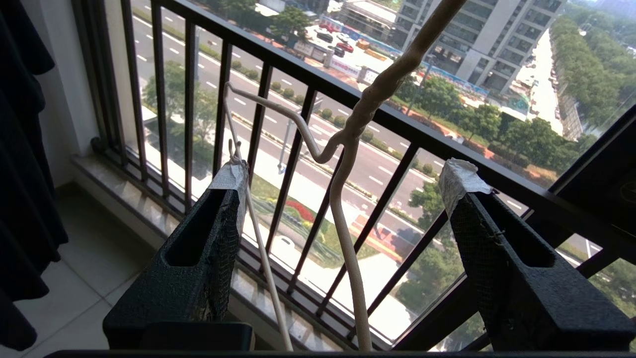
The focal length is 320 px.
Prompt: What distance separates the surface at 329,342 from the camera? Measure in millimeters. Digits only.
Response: 1064

